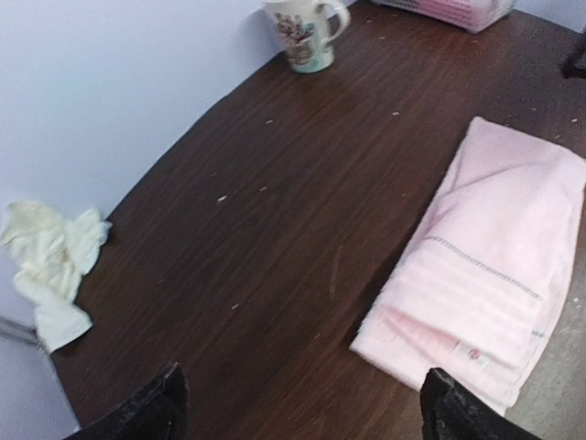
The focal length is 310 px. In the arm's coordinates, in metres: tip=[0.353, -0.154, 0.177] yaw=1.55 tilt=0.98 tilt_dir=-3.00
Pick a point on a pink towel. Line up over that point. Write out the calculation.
Pink towel: at (469, 304)
Where the gripper would land: (350, 391)
Gap right in the picture ≈ 0.107 m
Gap up in the picture ≈ 0.061 m
Picture right, in the arm's axes = (cos(yaw), sin(yaw)) = (cos(1.55), sin(1.55)) = (0.021, 1.000)
Picture up, in the arm's axes = (-sin(yaw), cos(yaw)) = (-1.000, 0.021)
Move = gap right × picture right + gap up × picture up = 0.107 × (0.021, 1.000) + 0.061 × (-1.000, 0.021) = (-0.059, 0.108) m
New position = tip + move = (0.353, -0.154) + (-0.059, 0.108) = (0.294, -0.046) m
Length of the move = √((-0.059)² + 0.108²) = 0.123 m
Lined up already (within 0.02 m)? 0.123 ≥ 0.02, so no
